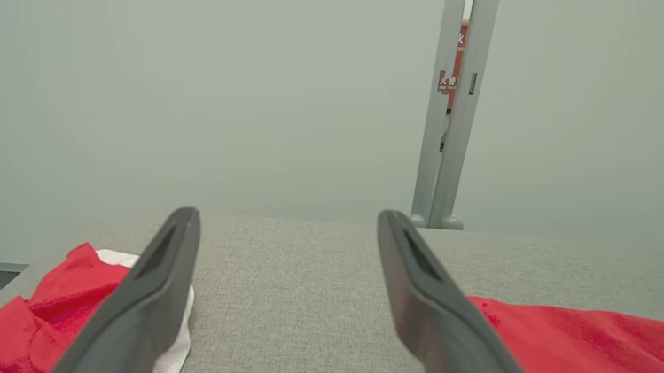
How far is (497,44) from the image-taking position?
2.379 feet

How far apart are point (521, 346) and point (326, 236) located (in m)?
0.230

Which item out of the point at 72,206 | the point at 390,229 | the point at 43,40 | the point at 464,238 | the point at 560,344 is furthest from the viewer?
the point at 72,206

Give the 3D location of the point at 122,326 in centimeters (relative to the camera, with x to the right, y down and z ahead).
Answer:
(-3.5, 2.3, 6.7)

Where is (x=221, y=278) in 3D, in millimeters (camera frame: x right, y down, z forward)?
(-97, 81, 368)

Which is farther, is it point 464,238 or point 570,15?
point 570,15

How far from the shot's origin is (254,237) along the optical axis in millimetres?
449

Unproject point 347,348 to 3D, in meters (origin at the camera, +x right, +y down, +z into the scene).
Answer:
(0.010, 0.114, 0.303)

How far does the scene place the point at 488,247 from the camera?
0.467 metres

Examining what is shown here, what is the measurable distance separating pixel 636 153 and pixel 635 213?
11.8cm

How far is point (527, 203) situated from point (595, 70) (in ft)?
0.791

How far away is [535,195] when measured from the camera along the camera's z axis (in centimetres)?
82.3

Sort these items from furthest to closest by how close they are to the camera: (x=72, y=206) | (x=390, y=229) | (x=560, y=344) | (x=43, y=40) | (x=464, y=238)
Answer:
(x=72, y=206) → (x=43, y=40) → (x=464, y=238) → (x=560, y=344) → (x=390, y=229)

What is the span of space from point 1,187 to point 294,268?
0.721 m

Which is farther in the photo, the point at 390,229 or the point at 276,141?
the point at 276,141

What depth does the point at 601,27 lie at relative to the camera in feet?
2.367

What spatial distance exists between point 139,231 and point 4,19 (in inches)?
20.14

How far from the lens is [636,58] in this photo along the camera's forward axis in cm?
74.1

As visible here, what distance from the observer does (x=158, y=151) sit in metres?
0.757

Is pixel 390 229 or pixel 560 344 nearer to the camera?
pixel 390 229

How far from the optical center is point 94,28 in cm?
67.3

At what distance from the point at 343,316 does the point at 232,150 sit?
49.8 centimetres

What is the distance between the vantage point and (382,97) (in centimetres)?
74.4
